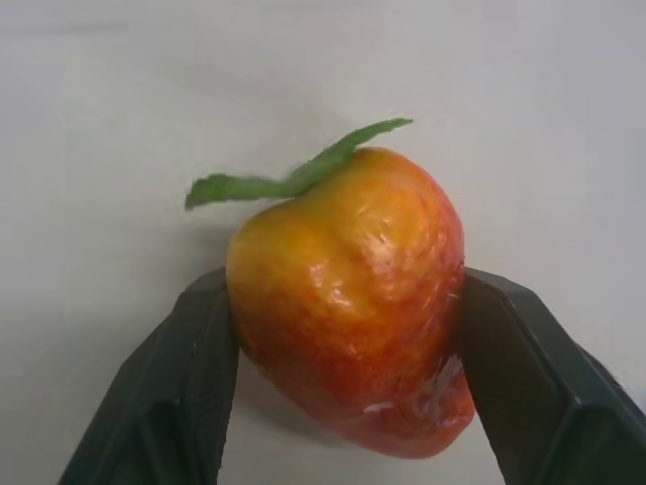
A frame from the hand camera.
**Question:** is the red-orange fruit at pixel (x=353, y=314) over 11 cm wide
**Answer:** No.

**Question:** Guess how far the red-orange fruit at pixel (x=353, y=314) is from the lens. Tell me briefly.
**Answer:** Roughly 7.1 cm.

